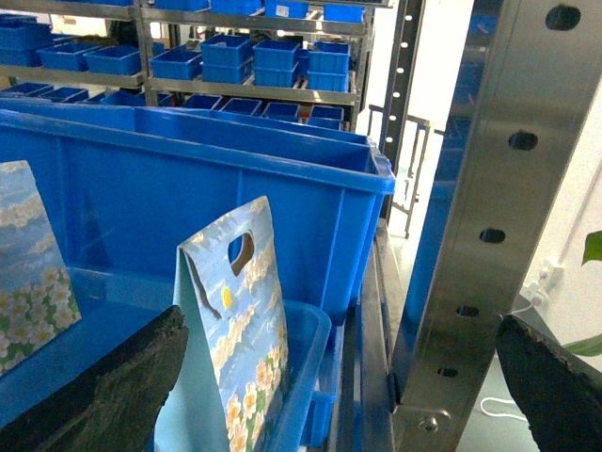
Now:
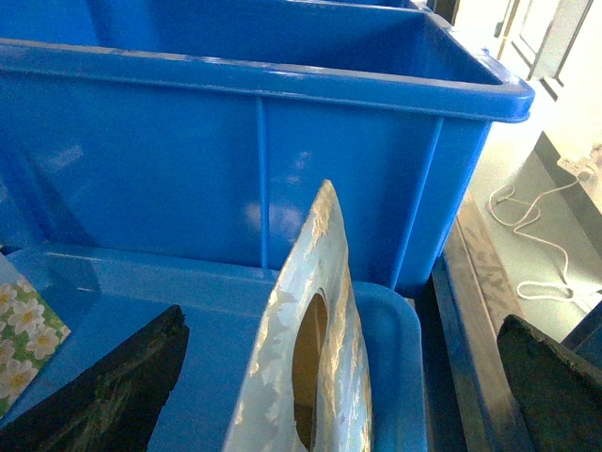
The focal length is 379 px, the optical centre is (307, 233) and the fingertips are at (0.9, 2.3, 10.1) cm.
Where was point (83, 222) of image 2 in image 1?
[108, 247]
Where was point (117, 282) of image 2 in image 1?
[120, 292]
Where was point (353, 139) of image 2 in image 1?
[296, 200]
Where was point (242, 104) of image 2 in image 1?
[229, 172]
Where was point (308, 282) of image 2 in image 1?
[243, 224]
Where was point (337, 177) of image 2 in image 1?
[287, 226]
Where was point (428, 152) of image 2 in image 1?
[338, 209]
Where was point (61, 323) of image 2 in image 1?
[77, 309]
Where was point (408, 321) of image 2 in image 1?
[323, 320]
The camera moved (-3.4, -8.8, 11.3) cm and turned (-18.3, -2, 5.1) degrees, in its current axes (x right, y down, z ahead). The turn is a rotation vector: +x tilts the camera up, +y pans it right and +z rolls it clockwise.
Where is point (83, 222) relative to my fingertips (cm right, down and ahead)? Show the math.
In image 1: (108, 247)
Lens distortion: small
With the camera's turn undone = (108, 247) rotated by (18.3, 2, -5.1) degrees = (115, 142)
Shift in y = 142 - 222 = -80 px
Pixels from centre = 142 - 233 = -91 px
Depth = (focal length * move down - pixels from centre * move ahead) / shift = (379 * (-8.8) - (-91) * 11.3) / (-80) = (-3335.2 - (-1028.3)) / (-80) = -2306.9 / (-80) = 28.8 cm
Right of the camera = (x - centre x) * depth / focal length = (83 - 307) * 28.8 / 379 = -17.0 cm
Down from the camera = (y - centre y) * depth / focal length = (222 - 233) * 28.8 / 379 = -0.8 cm
Offset = (right, down, depth) - fingertips = (-17.0, -0.8, 28.8) - (0.9, 2.3, 10.1) = (-17.9, -3.1, 18.7) cm
Between the fingers? no
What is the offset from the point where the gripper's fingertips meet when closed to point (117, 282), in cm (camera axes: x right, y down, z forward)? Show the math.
In image 1: (120, 292)
Lens distortion: small
With the camera's turn undone = (120, 292) rotated by (18.3, 2, -5.1) degrees = (138, 186)
Shift in y = 186 - 282 = -96 px
Pixels from centre = 186 - 233 = -47 px
Depth = (focal length * move down - pixels from centre * move ahead) / shift = (379 * (-8.8) - (-47) * 11.3) / (-96) = (-3335.2 - (-531.1)) / (-96) = -2804.1 / (-96) = 29.2 cm
Right of the camera = (x - centre x) * depth / focal length = (117 - 307) * 29.2 / 379 = -14.6 cm
Down from the camera = (y - centre y) * depth / focal length = (282 - 233) * 29.2 / 379 = 3.8 cm
Offset = (right, down, depth) - fingertips = (-14.6, 3.8, 29.2) - (0.9, 2.3, 10.1) = (-15.5, 1.5, 19.1) cm
Between the fingers? no
